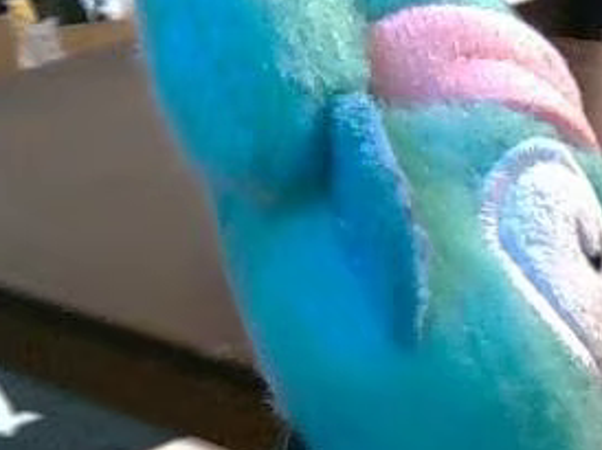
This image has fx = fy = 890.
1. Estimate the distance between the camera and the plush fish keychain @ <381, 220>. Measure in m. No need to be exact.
0.06 meters
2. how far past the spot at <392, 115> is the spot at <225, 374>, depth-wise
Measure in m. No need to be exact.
0.29 meters
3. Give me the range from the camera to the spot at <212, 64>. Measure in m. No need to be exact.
0.07 meters
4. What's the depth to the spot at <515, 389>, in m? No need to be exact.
0.06 meters
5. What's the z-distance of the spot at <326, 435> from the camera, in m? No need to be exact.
0.07 meters
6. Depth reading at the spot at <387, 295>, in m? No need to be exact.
0.06 meters
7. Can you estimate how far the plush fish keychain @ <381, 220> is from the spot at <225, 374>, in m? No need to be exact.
0.30 meters
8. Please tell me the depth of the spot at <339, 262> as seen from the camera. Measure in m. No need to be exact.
0.07 meters
